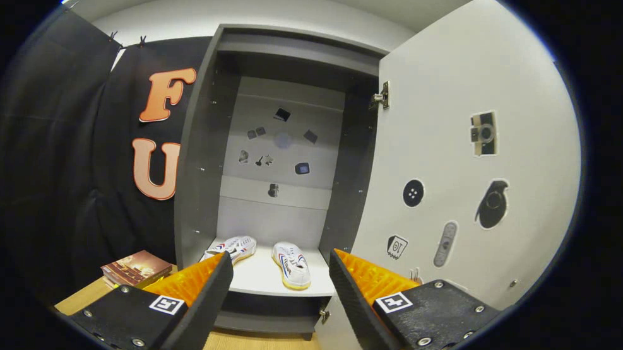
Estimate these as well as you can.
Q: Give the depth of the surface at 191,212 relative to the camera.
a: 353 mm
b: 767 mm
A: a
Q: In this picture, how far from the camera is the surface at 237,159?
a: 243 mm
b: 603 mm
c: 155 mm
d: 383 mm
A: b
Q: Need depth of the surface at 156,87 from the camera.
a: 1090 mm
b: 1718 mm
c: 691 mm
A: c
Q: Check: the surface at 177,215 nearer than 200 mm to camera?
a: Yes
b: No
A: b
